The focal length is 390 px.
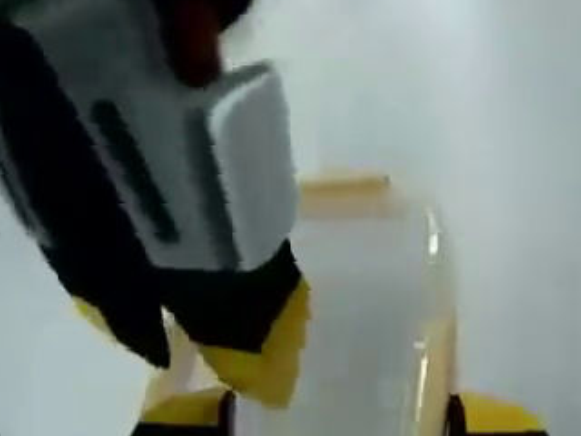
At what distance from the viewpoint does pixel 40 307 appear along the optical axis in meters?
0.340

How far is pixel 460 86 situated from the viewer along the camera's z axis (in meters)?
0.270

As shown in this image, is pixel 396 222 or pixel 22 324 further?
pixel 22 324

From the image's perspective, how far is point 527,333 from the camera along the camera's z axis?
0.158 m

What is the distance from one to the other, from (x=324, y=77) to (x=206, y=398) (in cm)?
30.9

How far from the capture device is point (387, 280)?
208mm

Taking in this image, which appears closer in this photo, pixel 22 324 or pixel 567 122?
pixel 567 122

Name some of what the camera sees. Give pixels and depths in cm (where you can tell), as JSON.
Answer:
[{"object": "yellow latch", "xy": [345, 195]}, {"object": "white table", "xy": [567, 113], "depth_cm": 21.5}]

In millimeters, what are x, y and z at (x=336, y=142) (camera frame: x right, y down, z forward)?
(34, -57, 286)

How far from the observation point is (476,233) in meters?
0.200

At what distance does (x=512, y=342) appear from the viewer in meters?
0.159

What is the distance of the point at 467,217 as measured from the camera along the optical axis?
0.683 feet

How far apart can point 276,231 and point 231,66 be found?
1.366 feet

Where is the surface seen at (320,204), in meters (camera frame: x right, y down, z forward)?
(0.020, -0.009, 0.254)

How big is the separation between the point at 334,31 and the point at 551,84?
242 mm

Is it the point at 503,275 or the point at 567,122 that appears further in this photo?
the point at 567,122

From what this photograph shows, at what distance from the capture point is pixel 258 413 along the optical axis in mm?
194
